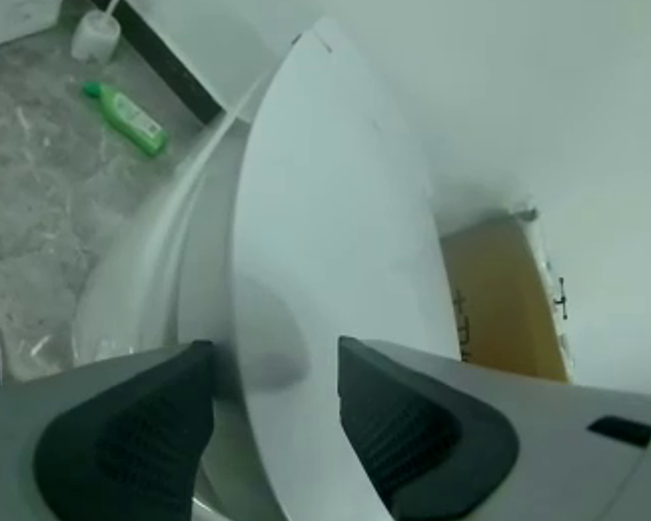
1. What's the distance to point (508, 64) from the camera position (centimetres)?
around 55.3 cm
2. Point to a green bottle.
(132, 118)
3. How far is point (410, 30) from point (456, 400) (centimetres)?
around 71.5 cm
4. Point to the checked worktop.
no checked worktop in this image
